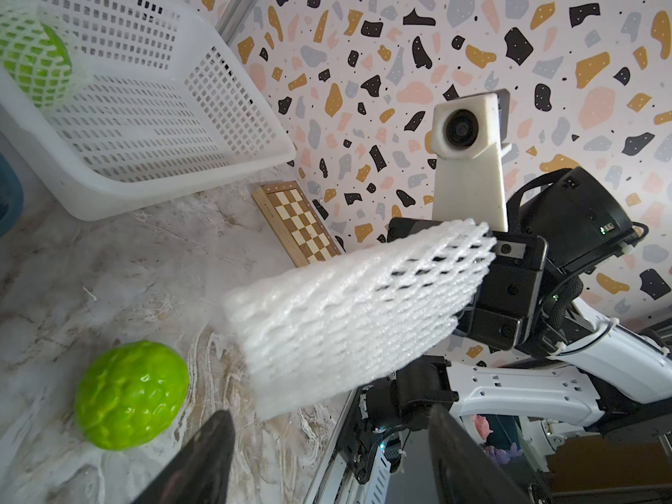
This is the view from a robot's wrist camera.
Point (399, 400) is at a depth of 41.2 cm.
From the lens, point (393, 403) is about 42.5 cm away.
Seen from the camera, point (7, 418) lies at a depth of 18.8 cm.
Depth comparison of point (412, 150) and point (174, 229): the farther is point (412, 150).
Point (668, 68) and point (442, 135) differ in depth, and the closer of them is point (442, 135).
